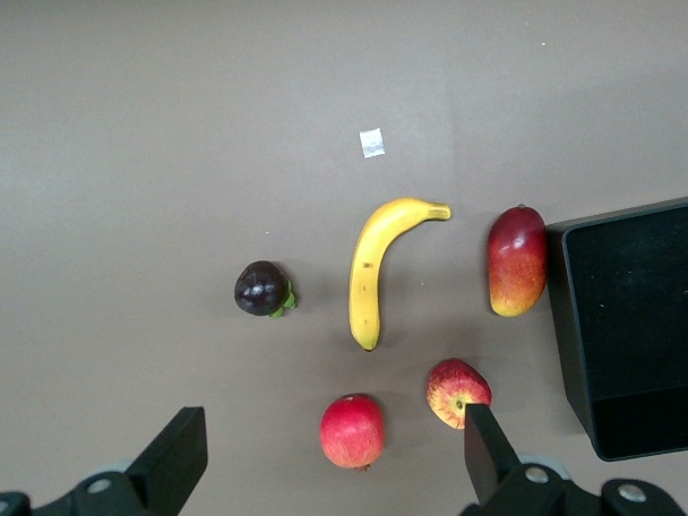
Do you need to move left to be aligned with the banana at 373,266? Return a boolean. False
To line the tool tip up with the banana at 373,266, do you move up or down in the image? To face the banana at 373,266 head-on, the arm should shift in its camera frame up.
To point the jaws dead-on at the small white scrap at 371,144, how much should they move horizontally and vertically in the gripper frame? Aligning the claw with the small white scrap at 371,144 in the gripper's frame takes 1.7 centimeters to the right and 15.2 centimeters up.
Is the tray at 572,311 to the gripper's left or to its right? The tray at 572,311 is positioned to the gripper's right.
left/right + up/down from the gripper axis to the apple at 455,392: Aligning the claw with the apple at 455,392 in the gripper's own frame takes 10.6 centimeters to the right and 11.8 centimeters down.
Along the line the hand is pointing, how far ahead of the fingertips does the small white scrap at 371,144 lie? In the gripper's forward direction, the gap from the tips to the small white scrap at 371,144 measures 35.4 centimeters.
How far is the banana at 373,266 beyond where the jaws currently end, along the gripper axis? Projected onto the approach axis, the distance from the fingertips to the banana at 373,266 comes to 32.7 centimeters.
